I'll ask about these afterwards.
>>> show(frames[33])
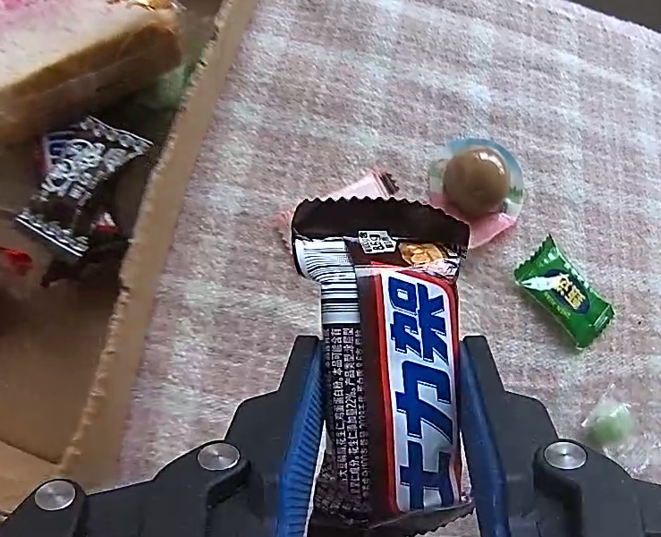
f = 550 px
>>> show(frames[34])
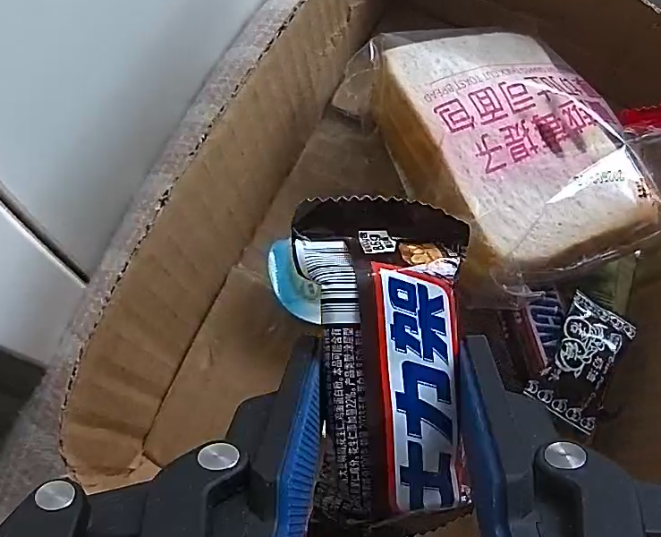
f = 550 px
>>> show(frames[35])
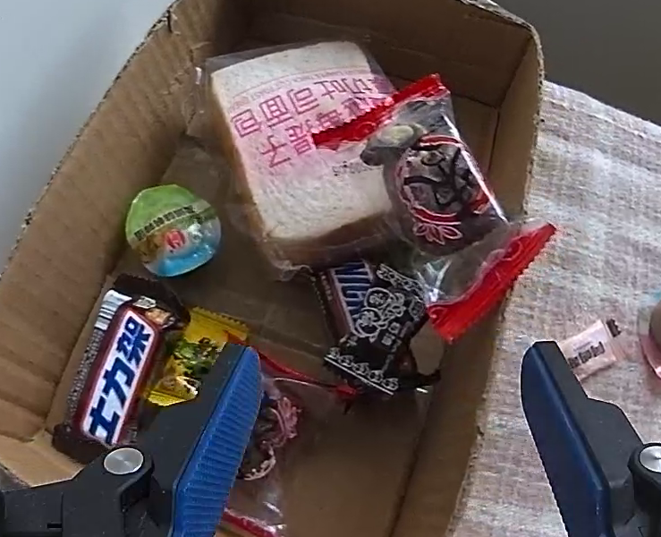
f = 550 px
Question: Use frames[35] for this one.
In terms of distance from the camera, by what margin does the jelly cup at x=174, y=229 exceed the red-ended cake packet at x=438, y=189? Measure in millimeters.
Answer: about 51 millimetres

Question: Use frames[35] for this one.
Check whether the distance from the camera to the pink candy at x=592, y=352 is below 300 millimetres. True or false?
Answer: true

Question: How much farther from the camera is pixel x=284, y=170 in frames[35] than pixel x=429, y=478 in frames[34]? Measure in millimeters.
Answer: 107 millimetres

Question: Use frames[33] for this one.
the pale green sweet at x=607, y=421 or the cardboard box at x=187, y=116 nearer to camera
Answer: the cardboard box

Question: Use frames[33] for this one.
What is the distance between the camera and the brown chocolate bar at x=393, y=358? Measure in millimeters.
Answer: about 109 millimetres

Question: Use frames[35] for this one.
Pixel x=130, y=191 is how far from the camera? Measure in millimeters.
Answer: about 239 millimetres

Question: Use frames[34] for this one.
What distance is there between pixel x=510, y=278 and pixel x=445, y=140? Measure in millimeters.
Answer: about 51 millimetres

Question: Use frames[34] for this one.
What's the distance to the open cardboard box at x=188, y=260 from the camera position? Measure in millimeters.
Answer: about 169 millimetres

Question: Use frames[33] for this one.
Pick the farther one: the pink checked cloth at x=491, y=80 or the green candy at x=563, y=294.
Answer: the pink checked cloth

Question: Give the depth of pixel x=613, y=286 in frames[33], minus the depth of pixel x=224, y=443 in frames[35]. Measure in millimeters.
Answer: 122 millimetres

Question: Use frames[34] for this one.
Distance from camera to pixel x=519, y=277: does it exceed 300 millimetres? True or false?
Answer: false

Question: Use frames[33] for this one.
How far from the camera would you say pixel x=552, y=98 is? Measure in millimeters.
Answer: about 240 millimetres

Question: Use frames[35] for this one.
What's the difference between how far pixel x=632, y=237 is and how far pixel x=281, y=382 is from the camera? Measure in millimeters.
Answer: about 65 millimetres

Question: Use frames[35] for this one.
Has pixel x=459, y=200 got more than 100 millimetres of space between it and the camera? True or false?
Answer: true

